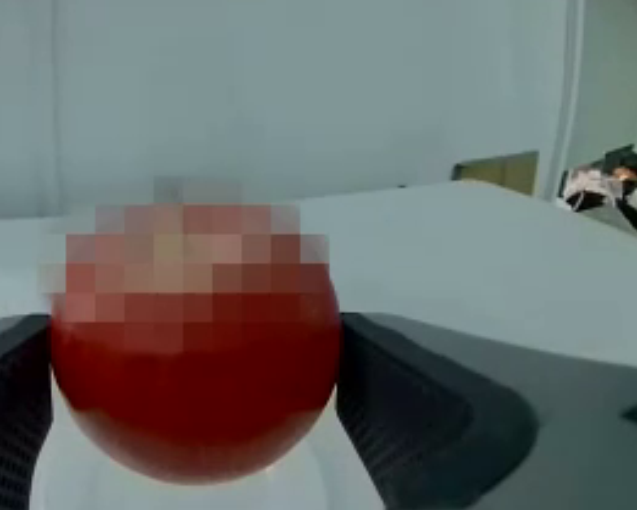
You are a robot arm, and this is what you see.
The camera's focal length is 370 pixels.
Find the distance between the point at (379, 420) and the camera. 8.3 cm
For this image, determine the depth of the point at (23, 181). 45.3 cm
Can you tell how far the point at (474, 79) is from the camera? 101.3 cm
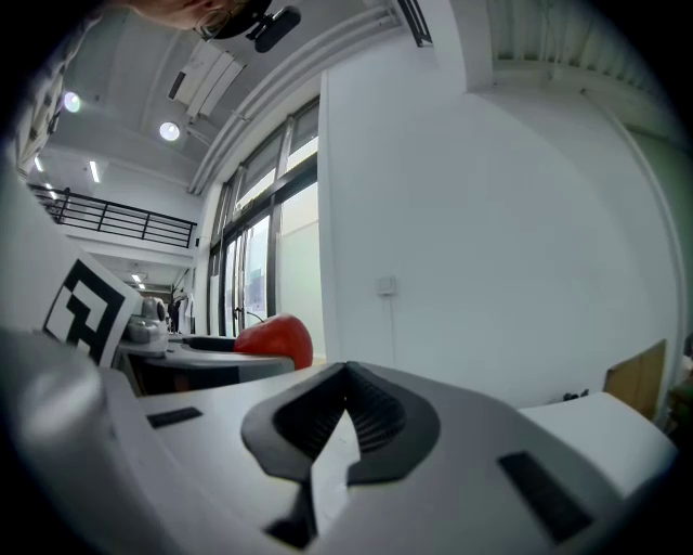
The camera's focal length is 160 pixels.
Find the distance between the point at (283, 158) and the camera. 190.3 cm
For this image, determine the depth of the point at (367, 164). 85.5 cm
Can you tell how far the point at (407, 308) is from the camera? 67.5 cm
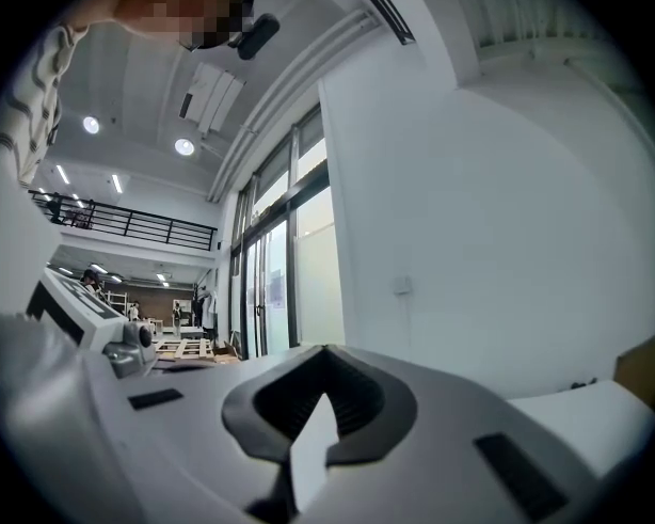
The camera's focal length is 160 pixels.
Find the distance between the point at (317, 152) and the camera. 203.6 cm
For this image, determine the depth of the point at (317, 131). 218.8 cm
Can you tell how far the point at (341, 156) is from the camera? 117.0 cm
